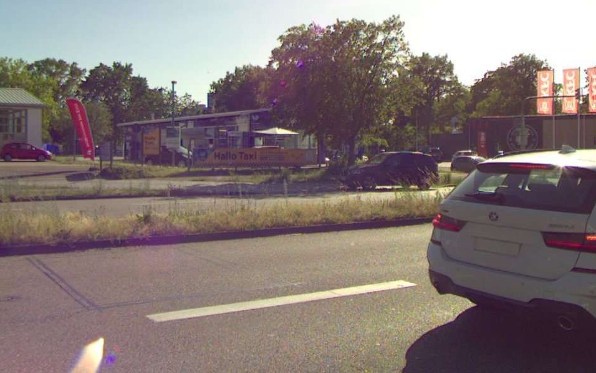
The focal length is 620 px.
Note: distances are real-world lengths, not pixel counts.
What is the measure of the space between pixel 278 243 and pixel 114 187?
14185 mm

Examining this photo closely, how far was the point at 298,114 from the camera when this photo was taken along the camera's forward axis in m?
33.3

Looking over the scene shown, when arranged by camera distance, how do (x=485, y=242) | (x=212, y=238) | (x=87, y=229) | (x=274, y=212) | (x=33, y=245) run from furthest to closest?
(x=274, y=212)
(x=212, y=238)
(x=87, y=229)
(x=33, y=245)
(x=485, y=242)

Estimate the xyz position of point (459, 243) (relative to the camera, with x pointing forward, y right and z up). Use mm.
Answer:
(5098, 1262, -425)

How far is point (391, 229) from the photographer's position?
1063cm

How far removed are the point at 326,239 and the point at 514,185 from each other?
4.93 metres

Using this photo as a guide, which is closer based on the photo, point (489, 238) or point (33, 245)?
point (489, 238)

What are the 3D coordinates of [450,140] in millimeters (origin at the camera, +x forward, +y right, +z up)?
(81487, 19394, 5849)

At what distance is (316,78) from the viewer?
1243 inches

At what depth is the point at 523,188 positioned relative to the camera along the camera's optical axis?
473cm

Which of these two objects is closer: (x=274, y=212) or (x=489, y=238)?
(x=489, y=238)

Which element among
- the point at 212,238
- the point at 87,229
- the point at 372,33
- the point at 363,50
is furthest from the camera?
the point at 363,50

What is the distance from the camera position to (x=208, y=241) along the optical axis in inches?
360

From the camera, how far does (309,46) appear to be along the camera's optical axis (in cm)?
3134

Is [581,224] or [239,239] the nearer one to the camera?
[581,224]

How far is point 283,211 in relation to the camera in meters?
10.8

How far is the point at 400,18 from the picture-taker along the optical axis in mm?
34105

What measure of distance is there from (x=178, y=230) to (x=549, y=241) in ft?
19.4

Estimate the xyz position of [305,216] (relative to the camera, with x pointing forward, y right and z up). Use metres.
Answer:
(10.93, 0.11, -0.49)

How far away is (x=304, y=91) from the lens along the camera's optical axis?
30940 mm

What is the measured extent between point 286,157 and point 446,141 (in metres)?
48.1

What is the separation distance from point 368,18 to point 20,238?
2904 centimetres

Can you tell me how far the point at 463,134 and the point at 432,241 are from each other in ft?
258
